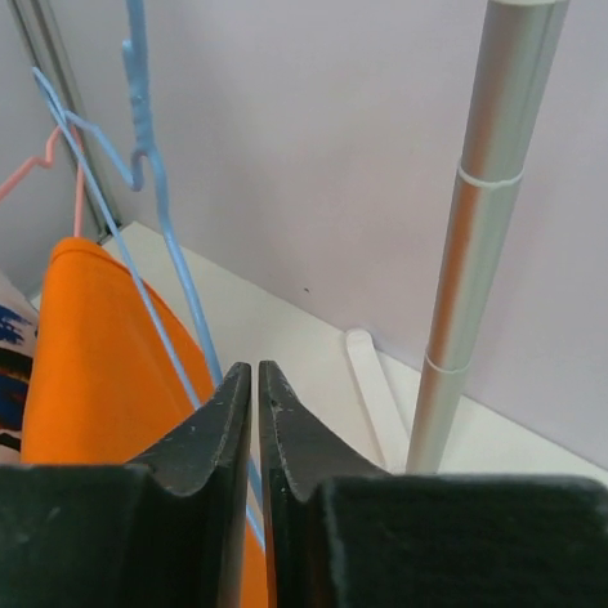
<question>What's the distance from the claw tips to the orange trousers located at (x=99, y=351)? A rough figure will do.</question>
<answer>155 millimeters</answer>
